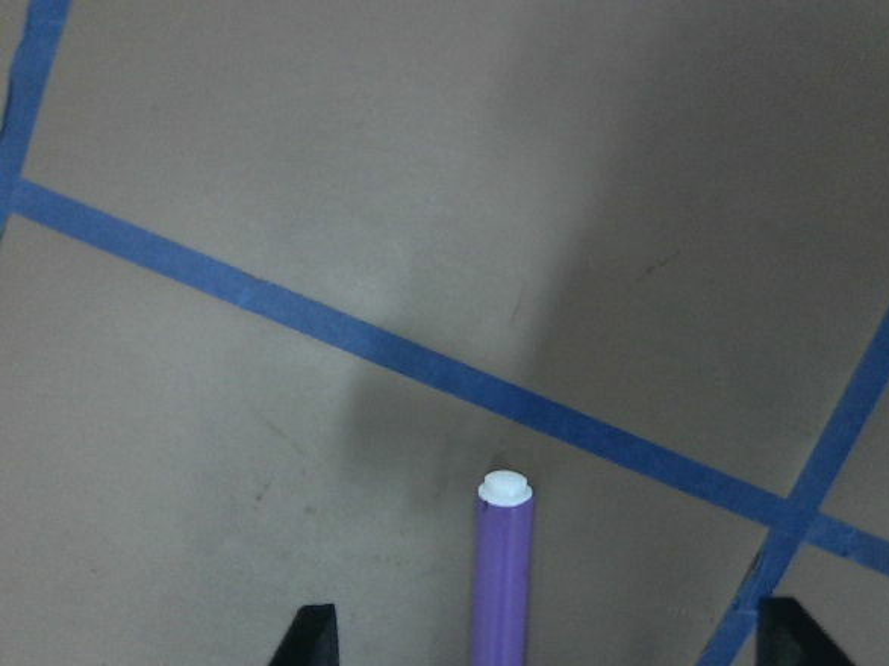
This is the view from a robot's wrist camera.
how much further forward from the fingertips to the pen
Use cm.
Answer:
4.2 centimeters
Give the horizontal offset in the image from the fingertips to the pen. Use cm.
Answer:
left 0.9 centimeters
